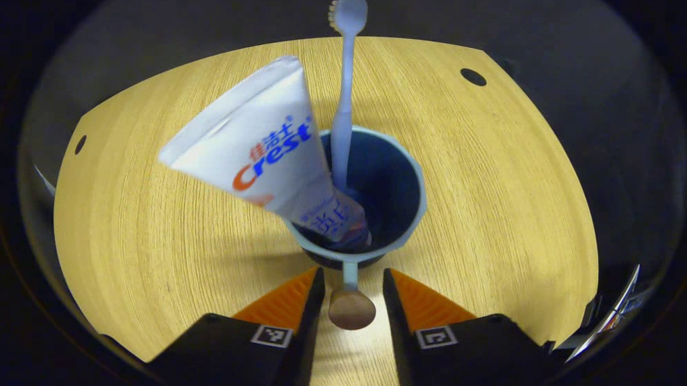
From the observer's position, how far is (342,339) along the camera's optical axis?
0.183 m

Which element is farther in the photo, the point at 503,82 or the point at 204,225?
the point at 503,82

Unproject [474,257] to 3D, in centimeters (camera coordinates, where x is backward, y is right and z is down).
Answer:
(-21.3, 14.7, 8.6)

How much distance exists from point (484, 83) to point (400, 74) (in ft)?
0.602

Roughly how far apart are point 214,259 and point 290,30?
0.470 m

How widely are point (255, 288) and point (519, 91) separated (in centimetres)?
60.9

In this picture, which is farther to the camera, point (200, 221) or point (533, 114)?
point (533, 114)

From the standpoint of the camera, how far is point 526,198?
0.237 metres

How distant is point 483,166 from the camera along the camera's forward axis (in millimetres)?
251

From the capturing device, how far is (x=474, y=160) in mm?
254

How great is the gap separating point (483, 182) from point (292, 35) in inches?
18.22

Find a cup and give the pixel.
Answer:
[411,187]

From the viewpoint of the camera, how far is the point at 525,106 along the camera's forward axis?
0.999ft

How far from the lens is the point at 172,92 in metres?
0.293

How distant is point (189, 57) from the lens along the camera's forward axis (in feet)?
1.023

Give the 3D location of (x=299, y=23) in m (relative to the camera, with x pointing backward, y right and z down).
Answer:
(-0.311, -0.093, -0.376)

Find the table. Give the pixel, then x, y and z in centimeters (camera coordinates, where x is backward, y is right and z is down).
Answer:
(506,200), at (-23.6, 21.4, 1.6)

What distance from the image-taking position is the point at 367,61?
1.039 ft
